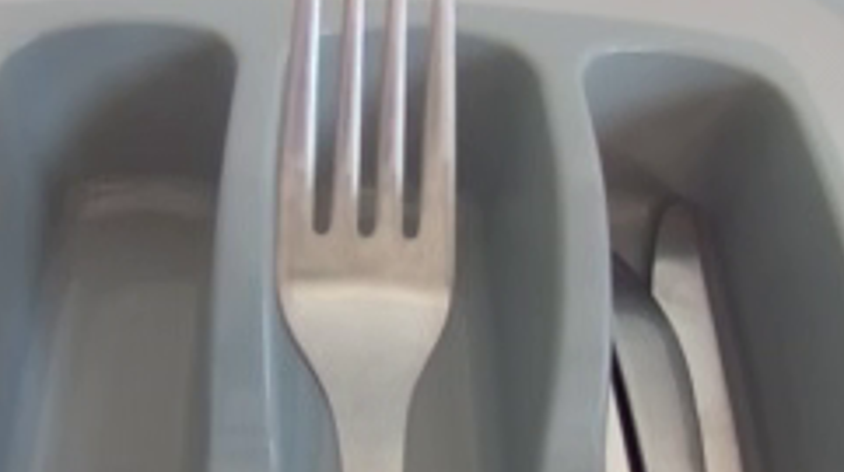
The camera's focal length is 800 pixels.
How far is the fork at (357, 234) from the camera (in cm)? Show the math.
Real size ≈ 2.0 cm
Endpoints: (278, 234), (453, 234)
Size in pixels = 453 - 278 = 175 px
Distance = focal length * real size / size in pixels = 800 * 2.0 / 175 = 9.1 cm
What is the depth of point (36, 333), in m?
0.18
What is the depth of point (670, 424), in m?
0.18
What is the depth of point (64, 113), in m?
0.18
